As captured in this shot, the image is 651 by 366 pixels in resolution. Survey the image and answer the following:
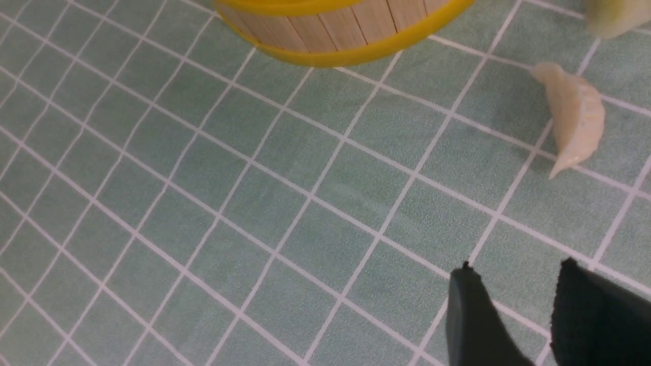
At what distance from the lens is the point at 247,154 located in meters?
0.303

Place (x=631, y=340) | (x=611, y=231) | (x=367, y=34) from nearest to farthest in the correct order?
(x=631, y=340)
(x=611, y=231)
(x=367, y=34)

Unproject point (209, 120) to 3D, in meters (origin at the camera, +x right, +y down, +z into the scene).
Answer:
(-0.087, -0.049, 0.321)

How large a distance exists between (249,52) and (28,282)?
231mm

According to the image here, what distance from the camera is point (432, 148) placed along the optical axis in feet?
0.857

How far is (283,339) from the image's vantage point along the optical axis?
0.851 ft

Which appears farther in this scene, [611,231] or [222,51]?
[222,51]

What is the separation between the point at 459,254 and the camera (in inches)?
9.47

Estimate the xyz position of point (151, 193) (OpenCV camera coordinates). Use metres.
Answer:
(-0.127, 0.002, 0.320)

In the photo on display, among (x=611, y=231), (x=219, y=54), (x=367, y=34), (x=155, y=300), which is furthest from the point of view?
(x=219, y=54)

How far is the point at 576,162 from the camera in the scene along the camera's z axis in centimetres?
22.6

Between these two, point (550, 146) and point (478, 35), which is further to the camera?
point (478, 35)

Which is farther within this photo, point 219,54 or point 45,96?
point 45,96

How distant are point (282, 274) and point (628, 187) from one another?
18.6 cm

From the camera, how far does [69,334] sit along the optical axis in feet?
1.017

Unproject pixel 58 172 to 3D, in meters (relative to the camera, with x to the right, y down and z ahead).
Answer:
(-0.213, -0.015, 0.357)

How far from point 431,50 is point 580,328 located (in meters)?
0.216

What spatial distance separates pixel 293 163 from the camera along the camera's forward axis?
28.9 cm

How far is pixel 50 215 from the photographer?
0.347 meters

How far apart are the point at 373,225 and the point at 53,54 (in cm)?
33.0

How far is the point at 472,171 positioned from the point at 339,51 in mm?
108

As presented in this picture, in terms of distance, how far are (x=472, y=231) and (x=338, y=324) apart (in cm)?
8.7

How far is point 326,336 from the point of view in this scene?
0.252 meters
